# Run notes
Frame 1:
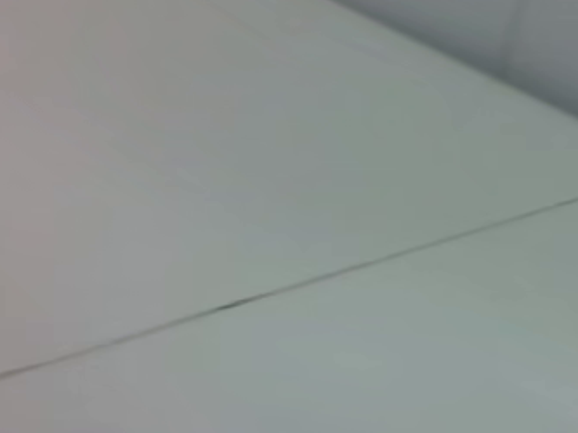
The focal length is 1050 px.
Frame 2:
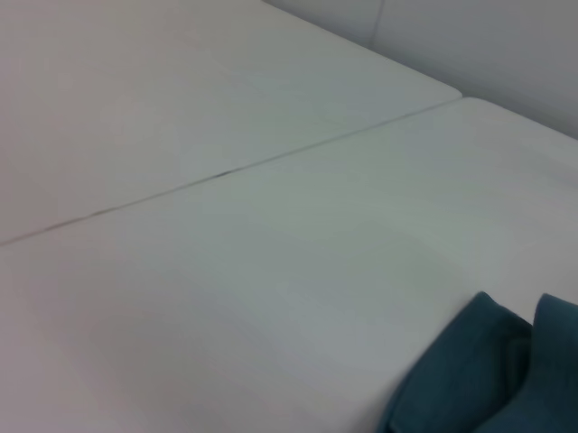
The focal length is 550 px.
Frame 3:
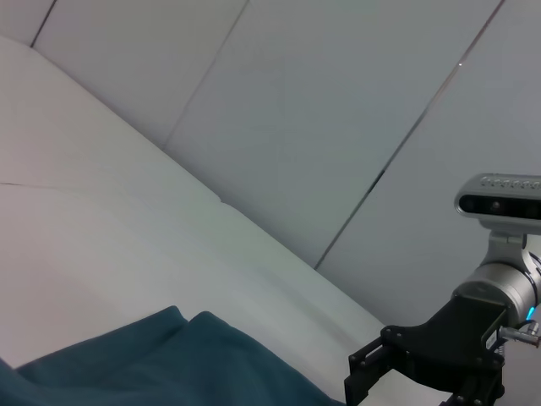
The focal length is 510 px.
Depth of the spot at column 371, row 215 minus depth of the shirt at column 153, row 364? About 48.7 centimetres.
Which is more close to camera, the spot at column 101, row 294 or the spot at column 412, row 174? The spot at column 101, row 294.
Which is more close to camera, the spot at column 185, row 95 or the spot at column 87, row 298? The spot at column 87, row 298, by the look of it.
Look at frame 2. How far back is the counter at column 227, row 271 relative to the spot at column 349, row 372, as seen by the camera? by 5.0 centimetres
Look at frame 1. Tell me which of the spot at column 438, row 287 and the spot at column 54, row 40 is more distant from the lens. The spot at column 54, row 40, it's more distant.
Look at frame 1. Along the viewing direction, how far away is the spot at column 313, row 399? I'd say 41.4 centimetres.
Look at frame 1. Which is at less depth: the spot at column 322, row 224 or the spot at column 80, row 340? The spot at column 80, row 340, I think.
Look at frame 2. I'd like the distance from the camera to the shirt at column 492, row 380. Somewhere near 31.1 centimetres.
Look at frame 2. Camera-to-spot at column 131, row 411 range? Approximately 25.3 centimetres.
